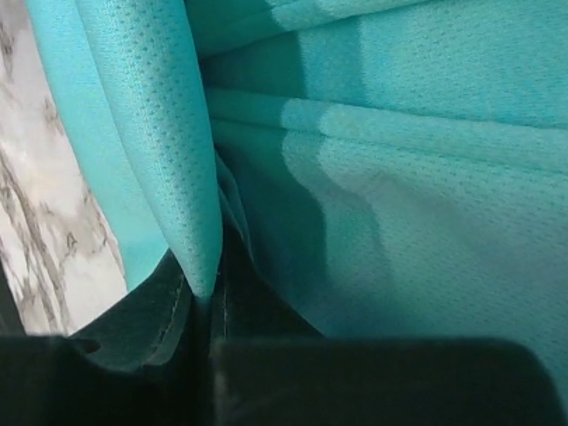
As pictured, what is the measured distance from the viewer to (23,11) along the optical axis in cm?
19.6

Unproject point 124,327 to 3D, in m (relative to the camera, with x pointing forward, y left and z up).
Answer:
(0.083, 0.024, -0.017)

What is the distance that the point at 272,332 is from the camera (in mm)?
83

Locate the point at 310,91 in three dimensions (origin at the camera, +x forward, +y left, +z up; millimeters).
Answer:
(111, -5, 25)

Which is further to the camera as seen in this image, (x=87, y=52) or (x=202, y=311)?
(x=87, y=52)

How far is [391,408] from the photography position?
0.108ft

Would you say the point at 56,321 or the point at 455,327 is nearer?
the point at 455,327

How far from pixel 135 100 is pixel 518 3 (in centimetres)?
6.7

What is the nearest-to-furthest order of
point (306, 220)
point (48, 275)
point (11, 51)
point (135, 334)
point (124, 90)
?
1. point (135, 334)
2. point (124, 90)
3. point (306, 220)
4. point (11, 51)
5. point (48, 275)

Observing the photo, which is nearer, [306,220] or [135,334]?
[135,334]

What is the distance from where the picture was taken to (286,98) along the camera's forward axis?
0.114m

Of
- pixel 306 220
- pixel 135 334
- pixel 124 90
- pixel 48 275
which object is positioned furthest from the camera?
pixel 48 275

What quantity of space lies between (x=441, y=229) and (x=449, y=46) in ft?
0.106

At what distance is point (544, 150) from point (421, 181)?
21 mm

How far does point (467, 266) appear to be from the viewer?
0.101m

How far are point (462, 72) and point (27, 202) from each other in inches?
9.35

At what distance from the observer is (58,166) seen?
0.732ft

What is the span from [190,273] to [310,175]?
3.2 centimetres

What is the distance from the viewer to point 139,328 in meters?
0.082

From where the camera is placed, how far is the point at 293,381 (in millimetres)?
33

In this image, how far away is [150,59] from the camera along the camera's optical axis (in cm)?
10.0

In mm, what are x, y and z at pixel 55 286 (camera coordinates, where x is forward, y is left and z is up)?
(280, 119, -38)

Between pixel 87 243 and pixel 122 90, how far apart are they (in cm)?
14.2
